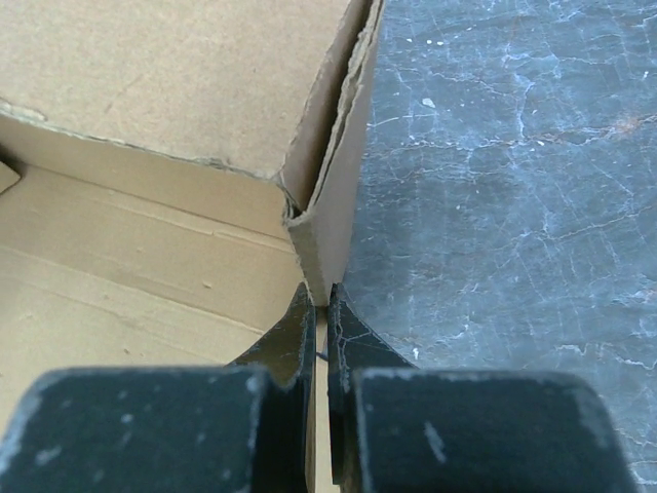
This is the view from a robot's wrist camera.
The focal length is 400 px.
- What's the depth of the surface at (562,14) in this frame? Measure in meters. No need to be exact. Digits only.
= 0.27
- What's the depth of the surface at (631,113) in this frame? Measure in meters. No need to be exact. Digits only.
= 0.25
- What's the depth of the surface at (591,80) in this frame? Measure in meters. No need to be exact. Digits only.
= 0.25
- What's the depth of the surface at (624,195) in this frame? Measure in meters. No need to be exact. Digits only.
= 0.24
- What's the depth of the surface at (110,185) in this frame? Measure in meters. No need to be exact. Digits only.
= 0.26
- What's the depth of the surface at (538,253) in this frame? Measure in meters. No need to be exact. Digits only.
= 0.24
